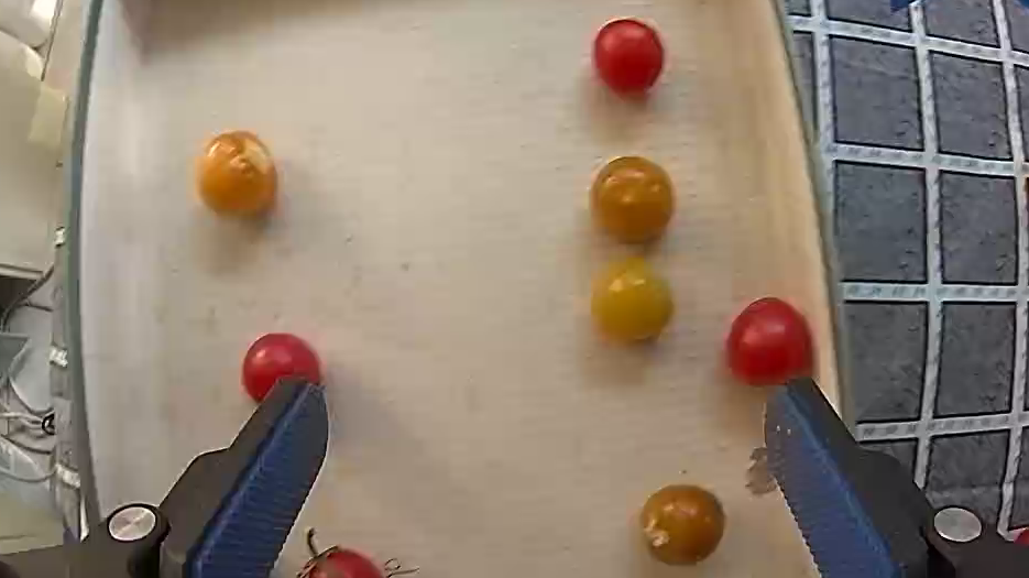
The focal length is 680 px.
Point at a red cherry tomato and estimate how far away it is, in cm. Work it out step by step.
Pixel: (626, 50)
Edges: (628, 19), (628, 95)
Apparent size = 95 - 19 = 76 px
Real size ≈ 2.2 cm
Distance from the camera = focal length * real size / apparent size = 680 * 2.2 / 76 = 19.7 cm
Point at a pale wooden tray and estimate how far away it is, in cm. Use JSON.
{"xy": [394, 20], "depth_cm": 20.9}
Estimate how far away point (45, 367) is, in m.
0.737
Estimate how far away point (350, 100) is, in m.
0.204
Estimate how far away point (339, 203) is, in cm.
19.7
